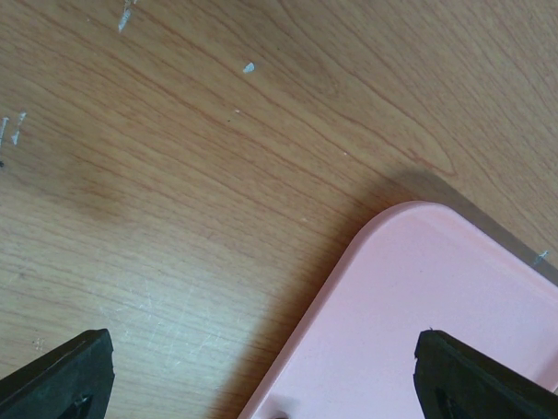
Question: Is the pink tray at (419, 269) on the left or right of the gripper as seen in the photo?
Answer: right

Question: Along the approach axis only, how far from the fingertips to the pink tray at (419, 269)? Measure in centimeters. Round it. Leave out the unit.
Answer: 8

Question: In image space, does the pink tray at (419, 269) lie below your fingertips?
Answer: no

